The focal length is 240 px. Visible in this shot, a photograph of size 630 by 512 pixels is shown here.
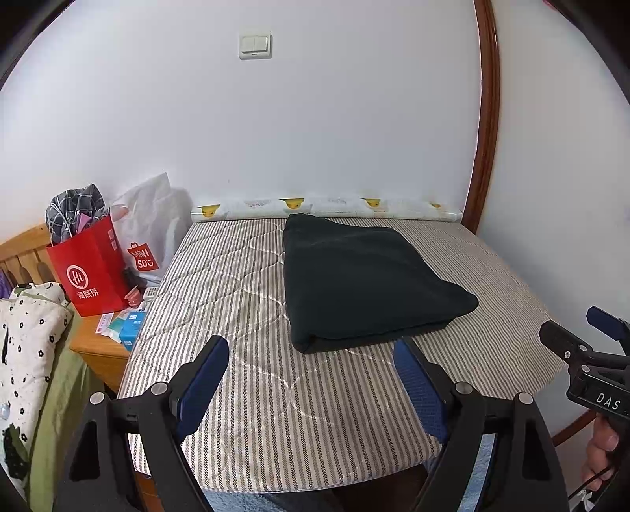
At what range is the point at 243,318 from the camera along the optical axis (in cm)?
37.2

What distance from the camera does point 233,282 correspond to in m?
0.44

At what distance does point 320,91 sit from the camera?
1.771ft

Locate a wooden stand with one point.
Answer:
[99,347]

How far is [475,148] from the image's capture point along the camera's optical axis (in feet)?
2.22

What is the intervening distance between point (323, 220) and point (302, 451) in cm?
47.7

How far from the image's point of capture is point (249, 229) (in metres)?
0.62

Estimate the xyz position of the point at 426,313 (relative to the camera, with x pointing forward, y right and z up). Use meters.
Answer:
(0.319, 0.165, -0.058)

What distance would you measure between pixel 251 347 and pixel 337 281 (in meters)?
0.15

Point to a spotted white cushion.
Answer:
(28,335)

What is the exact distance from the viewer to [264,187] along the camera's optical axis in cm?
68.6

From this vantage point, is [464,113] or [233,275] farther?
[464,113]

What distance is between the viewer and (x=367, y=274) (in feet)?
1.20

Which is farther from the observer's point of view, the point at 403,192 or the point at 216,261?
the point at 403,192

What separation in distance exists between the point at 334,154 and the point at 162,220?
21.05 inches

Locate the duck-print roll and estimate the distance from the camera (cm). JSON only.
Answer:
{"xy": [327, 207], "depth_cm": 68.9}

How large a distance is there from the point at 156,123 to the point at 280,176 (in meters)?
0.43

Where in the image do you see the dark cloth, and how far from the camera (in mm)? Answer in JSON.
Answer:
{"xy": [362, 284], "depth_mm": 347}

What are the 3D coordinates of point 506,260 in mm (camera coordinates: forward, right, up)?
(680, 721, 48)

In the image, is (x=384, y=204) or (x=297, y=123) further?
(x=384, y=204)

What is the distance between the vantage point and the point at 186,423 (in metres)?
0.06
